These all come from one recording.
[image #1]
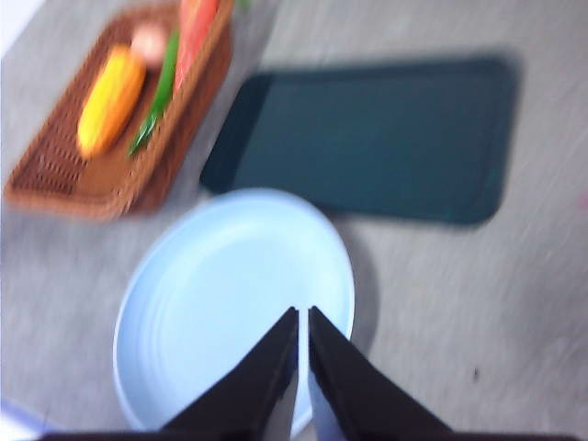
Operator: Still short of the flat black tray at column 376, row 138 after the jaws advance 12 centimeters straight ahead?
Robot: yes
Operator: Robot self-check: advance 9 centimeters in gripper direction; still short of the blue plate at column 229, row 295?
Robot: yes
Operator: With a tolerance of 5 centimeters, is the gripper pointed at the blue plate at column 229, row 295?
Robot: no
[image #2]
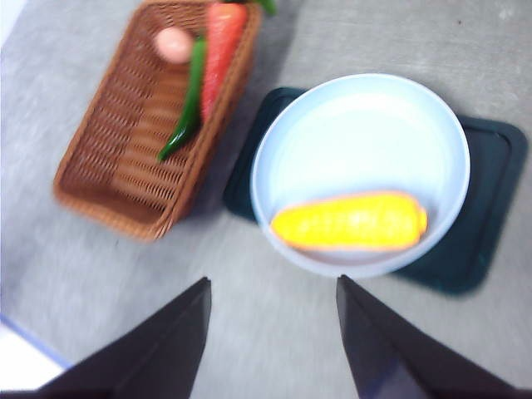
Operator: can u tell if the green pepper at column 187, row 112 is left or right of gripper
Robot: left
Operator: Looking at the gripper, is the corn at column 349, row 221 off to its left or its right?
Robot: right
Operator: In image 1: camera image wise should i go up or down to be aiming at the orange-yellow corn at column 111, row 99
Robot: up
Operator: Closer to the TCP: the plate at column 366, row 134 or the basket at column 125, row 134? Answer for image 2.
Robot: the plate
